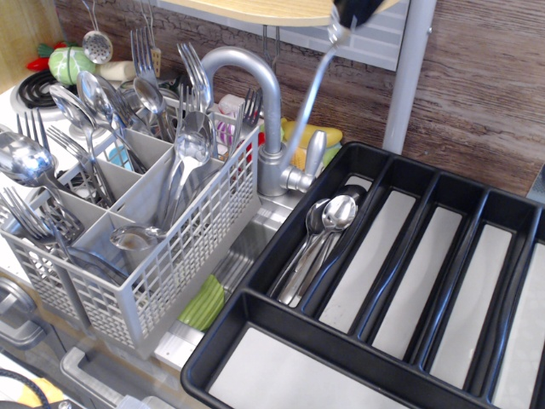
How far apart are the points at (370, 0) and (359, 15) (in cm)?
2.1
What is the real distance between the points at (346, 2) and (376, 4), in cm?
2.7
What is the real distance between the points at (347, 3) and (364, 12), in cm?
2.4
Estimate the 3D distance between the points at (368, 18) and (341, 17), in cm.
2.5
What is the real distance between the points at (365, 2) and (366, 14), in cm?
0.9
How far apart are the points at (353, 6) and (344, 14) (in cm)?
2.8
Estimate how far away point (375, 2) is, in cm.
39.4
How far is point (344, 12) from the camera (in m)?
0.398
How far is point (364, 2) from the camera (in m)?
0.403
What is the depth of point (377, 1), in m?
0.394
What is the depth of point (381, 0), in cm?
39.4
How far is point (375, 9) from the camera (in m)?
0.403
